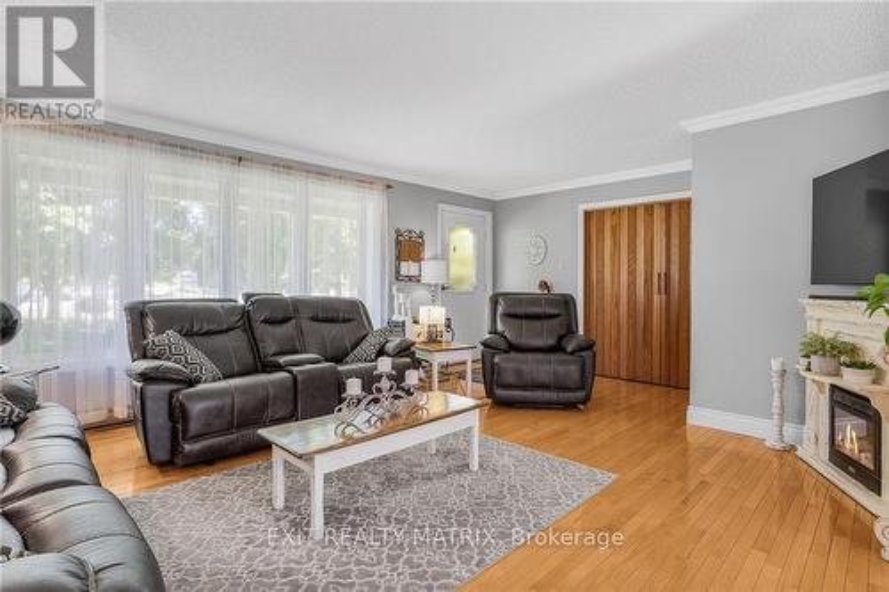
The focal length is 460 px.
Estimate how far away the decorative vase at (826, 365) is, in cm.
261.3
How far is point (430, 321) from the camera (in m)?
4.574
